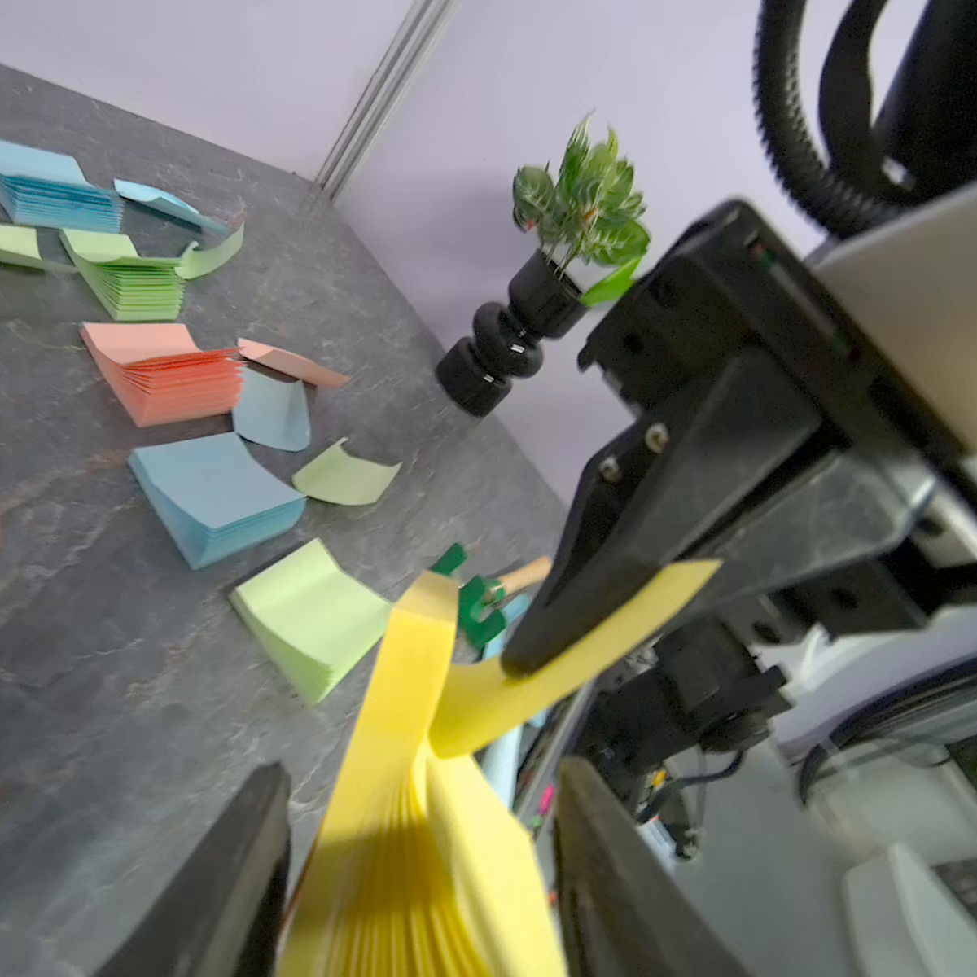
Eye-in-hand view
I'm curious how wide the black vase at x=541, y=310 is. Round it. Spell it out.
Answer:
Ten centimetres.
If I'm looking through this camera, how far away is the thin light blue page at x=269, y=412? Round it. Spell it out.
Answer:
Forty-three centimetres.
